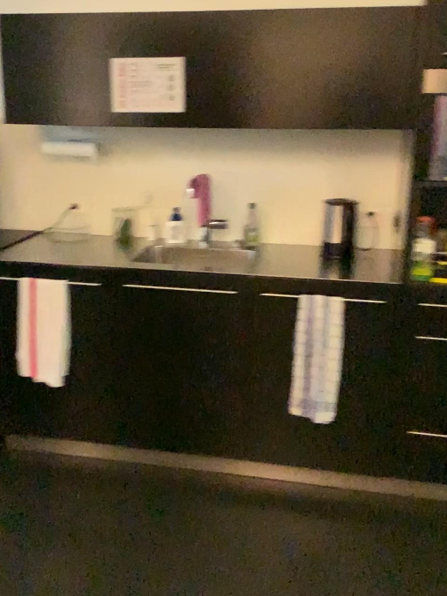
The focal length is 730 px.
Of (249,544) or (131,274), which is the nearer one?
(249,544)

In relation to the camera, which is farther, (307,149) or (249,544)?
(307,149)

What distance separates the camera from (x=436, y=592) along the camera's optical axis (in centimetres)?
245

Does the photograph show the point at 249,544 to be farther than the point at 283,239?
No

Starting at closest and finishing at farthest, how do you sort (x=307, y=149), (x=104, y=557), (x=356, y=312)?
1. (x=104, y=557)
2. (x=356, y=312)
3. (x=307, y=149)

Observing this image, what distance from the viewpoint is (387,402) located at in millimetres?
2877

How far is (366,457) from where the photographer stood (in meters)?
2.96

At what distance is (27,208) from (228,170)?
3.31 ft

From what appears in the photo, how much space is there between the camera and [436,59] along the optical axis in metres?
2.53

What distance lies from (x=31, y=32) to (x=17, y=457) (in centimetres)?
181

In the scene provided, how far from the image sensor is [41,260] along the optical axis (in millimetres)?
3114

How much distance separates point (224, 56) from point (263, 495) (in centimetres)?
177

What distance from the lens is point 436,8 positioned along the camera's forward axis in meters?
2.53

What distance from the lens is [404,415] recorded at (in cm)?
288

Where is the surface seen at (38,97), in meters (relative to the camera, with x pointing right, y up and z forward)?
(-0.77, 0.84, 3.00)

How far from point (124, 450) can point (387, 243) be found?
4.80ft

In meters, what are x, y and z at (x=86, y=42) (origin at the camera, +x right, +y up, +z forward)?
(-0.56, 1.04, 2.93)

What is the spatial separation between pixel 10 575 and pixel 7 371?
3.02 ft

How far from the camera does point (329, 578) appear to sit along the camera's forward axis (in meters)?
2.50

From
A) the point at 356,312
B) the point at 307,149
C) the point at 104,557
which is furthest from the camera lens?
the point at 307,149

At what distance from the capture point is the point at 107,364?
3016 millimetres

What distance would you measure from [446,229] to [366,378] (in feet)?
2.39

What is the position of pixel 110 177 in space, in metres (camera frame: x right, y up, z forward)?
(-0.53, 0.57, 3.42)
